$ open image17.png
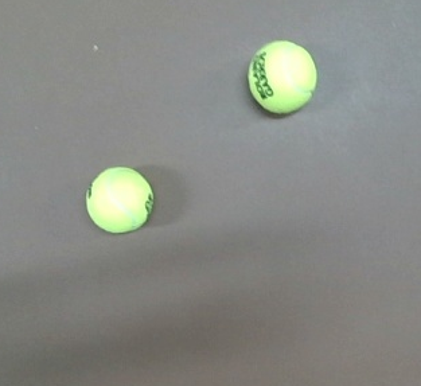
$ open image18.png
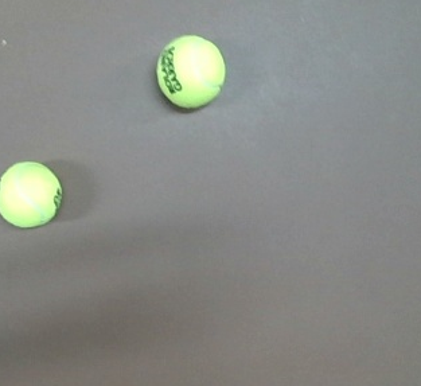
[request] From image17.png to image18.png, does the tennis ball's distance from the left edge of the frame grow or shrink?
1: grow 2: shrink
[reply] 2
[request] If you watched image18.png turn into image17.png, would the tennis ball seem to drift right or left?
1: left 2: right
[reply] 2
